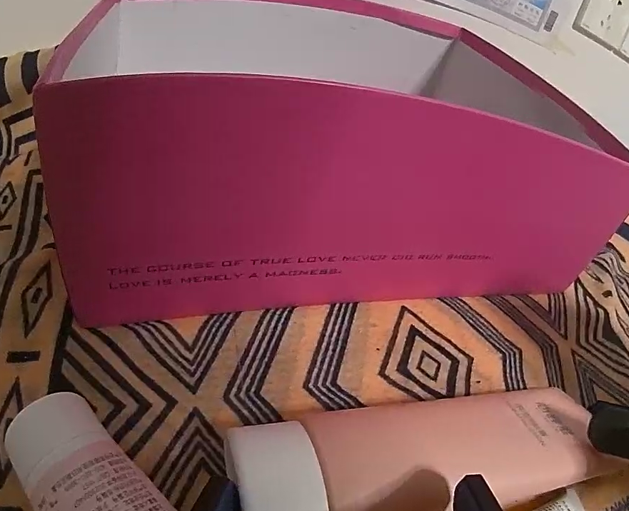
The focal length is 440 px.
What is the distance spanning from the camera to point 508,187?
0.179 meters

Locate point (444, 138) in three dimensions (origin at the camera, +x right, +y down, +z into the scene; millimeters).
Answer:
(46, -45, 152)

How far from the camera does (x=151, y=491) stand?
10.2cm

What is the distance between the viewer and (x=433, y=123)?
147mm

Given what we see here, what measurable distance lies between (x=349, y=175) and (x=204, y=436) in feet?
0.344

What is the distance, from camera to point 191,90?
4.62 inches

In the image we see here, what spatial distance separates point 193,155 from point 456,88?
12.40 inches

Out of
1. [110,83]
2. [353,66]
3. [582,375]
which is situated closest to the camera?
[110,83]

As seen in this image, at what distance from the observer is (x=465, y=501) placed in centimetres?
9.1

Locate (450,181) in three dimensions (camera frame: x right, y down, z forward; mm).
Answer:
(53, -31, 168)

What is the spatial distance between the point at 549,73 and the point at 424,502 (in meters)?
0.517

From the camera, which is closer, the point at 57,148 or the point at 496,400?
the point at 57,148

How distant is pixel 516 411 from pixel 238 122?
0.467 ft

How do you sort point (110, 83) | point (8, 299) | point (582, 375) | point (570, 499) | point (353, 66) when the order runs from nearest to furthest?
point (110, 83), point (570, 499), point (8, 299), point (582, 375), point (353, 66)

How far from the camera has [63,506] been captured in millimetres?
87

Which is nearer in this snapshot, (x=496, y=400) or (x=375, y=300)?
(x=496, y=400)

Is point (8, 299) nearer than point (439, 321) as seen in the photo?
Yes

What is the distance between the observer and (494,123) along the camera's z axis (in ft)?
0.499

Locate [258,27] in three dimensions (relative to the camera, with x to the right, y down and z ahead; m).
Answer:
(-0.046, -0.188, 0.321)

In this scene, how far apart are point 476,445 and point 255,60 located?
1.075 feet

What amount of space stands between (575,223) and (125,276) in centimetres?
22.0

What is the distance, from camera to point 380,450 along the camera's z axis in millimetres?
117

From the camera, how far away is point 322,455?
0.112m
